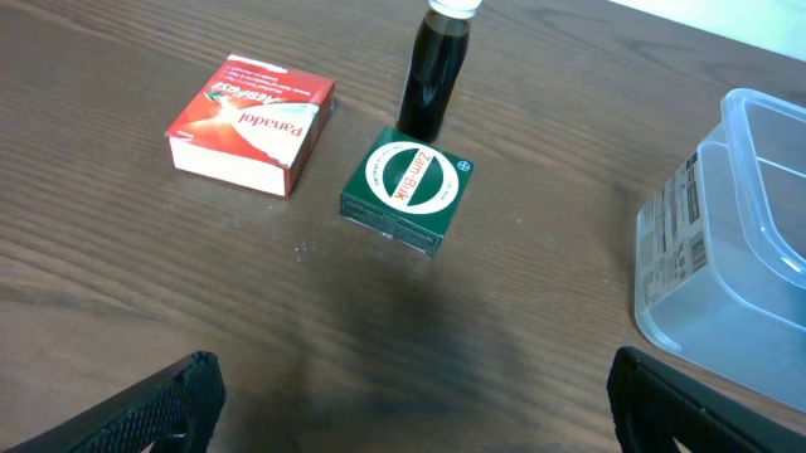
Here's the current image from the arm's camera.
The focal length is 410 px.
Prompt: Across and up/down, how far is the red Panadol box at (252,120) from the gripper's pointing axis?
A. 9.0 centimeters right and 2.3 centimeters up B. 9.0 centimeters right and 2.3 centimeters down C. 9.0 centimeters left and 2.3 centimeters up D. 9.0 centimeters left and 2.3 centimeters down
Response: C

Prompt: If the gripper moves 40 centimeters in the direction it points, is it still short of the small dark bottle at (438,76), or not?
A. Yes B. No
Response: B

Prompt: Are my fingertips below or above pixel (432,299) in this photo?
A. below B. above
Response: A

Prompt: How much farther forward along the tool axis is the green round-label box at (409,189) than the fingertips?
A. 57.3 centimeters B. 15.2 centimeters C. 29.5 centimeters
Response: B

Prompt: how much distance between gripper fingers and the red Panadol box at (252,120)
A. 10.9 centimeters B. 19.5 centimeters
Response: B

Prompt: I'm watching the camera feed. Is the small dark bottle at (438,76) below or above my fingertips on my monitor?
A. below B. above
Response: B

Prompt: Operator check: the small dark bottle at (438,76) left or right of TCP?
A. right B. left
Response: A

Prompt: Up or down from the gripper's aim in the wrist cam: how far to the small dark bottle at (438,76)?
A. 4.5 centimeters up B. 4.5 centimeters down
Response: A

